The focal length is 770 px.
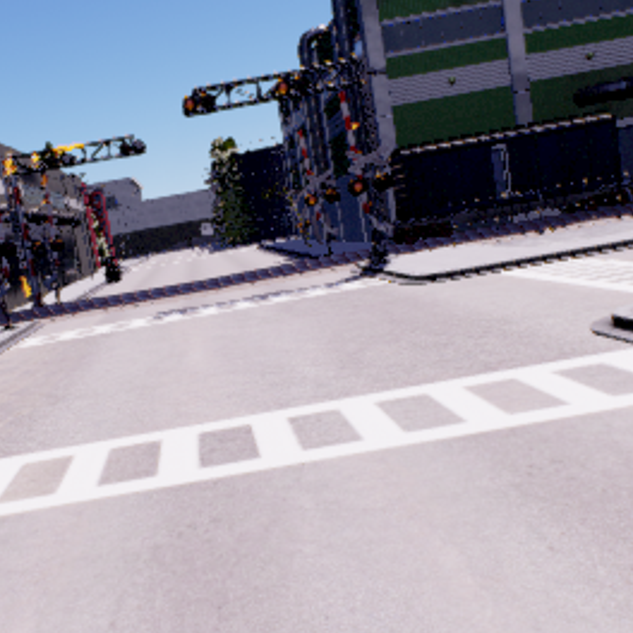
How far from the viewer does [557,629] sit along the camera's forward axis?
557cm

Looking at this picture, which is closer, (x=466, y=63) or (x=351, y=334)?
(x=351, y=334)

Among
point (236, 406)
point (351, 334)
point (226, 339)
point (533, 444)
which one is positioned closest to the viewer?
point (533, 444)

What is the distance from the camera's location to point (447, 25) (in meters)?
46.1

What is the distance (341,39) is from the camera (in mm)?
45778

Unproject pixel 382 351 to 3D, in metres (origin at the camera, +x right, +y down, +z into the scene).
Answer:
(1.27, 0.74, 16.38)

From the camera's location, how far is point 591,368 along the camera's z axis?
12620 millimetres

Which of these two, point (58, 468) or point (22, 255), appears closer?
point (58, 468)

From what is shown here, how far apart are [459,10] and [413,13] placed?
2601 mm

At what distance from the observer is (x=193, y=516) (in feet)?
27.7

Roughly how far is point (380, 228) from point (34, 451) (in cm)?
2412

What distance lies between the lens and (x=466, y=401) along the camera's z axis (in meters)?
11.7

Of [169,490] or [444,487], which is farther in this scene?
[169,490]

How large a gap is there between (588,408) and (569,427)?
2.68 feet

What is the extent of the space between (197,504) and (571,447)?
14.1ft

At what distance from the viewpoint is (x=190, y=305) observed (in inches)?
1293

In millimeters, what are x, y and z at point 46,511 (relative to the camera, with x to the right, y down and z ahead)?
(-3408, 2464, 9189)

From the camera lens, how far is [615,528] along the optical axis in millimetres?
7026

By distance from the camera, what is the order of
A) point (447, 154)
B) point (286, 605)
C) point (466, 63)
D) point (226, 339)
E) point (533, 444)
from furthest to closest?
point (466, 63) > point (447, 154) > point (226, 339) > point (533, 444) > point (286, 605)

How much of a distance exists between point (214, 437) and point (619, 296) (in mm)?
11235

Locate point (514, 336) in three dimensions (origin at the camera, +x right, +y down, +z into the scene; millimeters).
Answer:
(3765, 425, 15880)

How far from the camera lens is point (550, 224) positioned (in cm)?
4117

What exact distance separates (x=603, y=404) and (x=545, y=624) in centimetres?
553
